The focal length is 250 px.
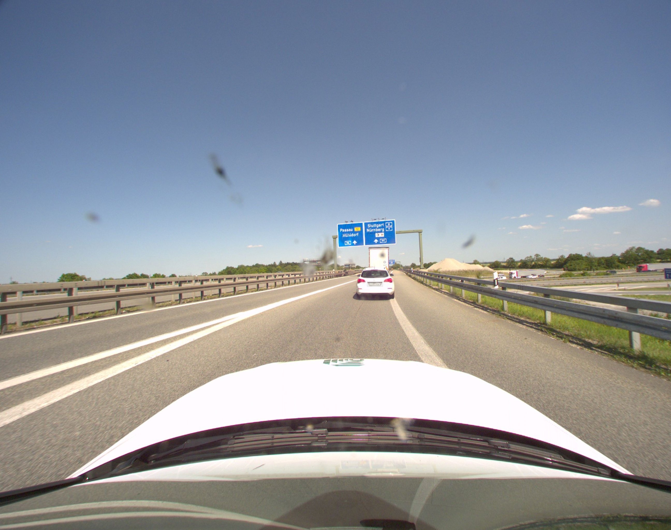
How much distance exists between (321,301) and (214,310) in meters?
4.20

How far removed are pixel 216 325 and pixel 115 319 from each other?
382cm

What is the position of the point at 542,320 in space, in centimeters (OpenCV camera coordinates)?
(543, 151, 672)

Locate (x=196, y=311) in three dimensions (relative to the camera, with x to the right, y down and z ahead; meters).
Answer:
(-5.05, 1.66, 8.80)

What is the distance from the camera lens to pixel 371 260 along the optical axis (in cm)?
3209

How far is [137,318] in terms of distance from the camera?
299 inches

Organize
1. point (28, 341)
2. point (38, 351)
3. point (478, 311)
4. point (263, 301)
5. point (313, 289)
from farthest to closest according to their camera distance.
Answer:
1. point (313, 289)
2. point (263, 301)
3. point (478, 311)
4. point (28, 341)
5. point (38, 351)

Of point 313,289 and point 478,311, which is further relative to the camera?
point 313,289

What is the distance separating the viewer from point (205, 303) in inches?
438

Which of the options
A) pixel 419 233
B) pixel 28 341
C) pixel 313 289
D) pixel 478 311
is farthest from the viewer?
pixel 419 233

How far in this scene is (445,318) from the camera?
24.0ft

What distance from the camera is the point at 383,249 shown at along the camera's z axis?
32.1 metres

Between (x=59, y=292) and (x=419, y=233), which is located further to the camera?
(x=419, y=233)

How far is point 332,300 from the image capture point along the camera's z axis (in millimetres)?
11203

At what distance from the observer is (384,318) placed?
7.50m

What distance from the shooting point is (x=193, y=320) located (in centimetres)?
723

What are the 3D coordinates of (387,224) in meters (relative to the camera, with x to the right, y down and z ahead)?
(8.02, -6.48, 42.26)

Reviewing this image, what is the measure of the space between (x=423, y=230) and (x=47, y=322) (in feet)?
135

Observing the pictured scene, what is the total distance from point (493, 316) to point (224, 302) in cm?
1057

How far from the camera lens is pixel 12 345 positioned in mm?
5023

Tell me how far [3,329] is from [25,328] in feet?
1.32

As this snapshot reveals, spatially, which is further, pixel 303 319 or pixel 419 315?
pixel 419 315

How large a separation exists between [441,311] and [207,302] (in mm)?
9611
